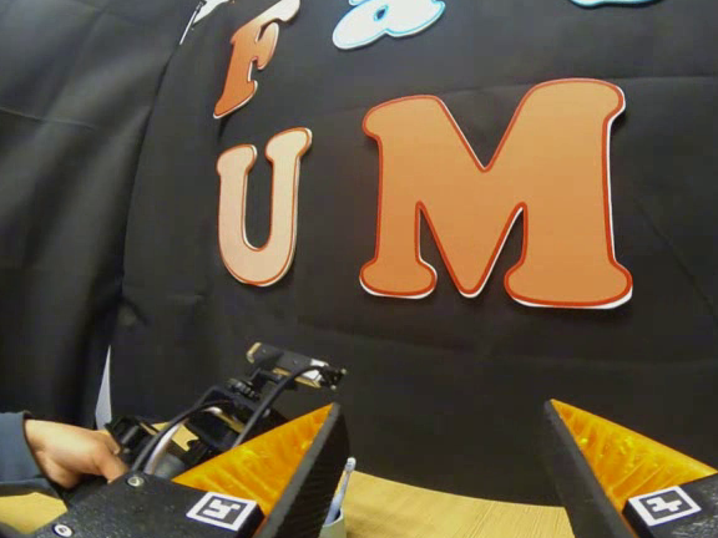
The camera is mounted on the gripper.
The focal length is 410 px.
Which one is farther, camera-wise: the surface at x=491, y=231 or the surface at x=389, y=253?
It's the surface at x=389, y=253.

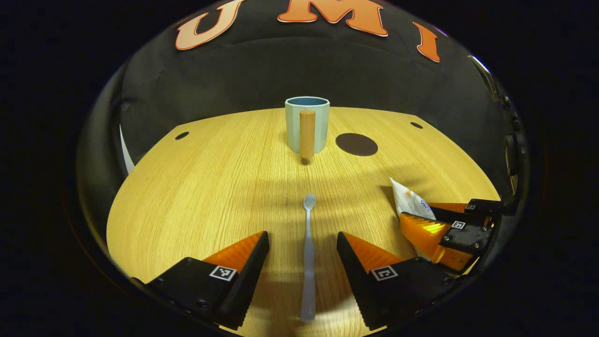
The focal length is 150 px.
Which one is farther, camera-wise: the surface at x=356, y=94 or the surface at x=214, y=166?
It's the surface at x=356, y=94.

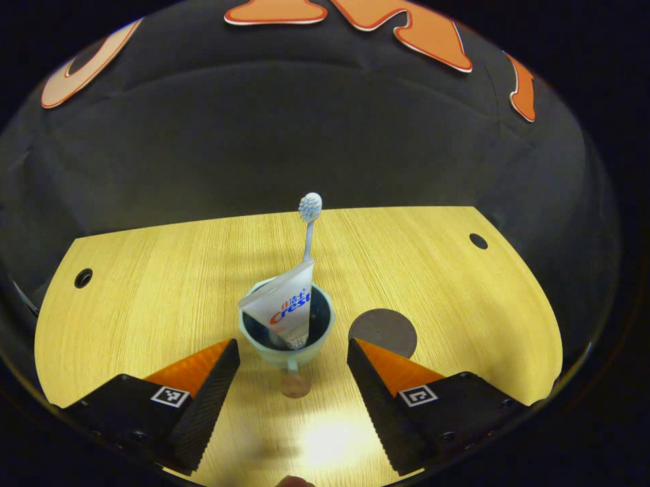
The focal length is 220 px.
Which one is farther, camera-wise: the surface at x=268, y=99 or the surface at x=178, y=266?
It's the surface at x=178, y=266.

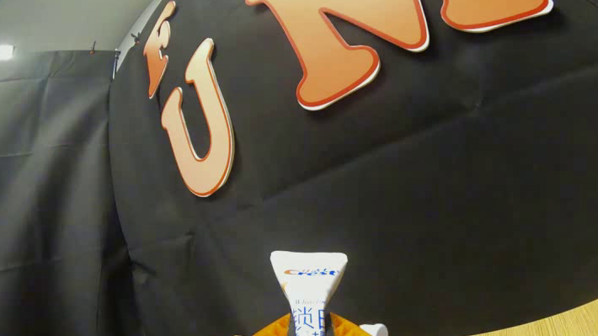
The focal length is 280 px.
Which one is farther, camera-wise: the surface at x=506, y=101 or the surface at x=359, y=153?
It's the surface at x=359, y=153.

